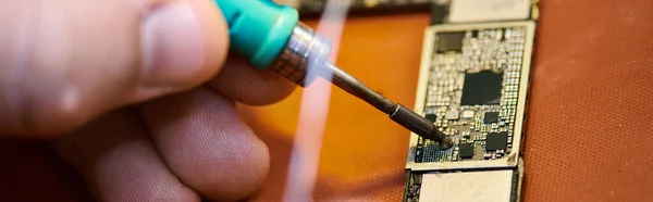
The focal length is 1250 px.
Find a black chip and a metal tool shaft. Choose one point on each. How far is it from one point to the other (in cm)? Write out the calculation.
Black chip: pixel (482, 88), depth: about 24.1 cm
Metal tool shaft: pixel (316, 65), depth: about 22.2 cm
Gap across the image: about 3.2 cm
Depth gap = 24.1 - 22.2 = 1.9 cm
Straight-line distance = sqrt(gap across the image^2 + depth gap^2) = sqrt(3.2^2 + 1.9^2) = 3.7 cm
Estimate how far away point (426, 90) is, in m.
0.246
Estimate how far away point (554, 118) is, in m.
0.234
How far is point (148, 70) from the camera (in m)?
0.207
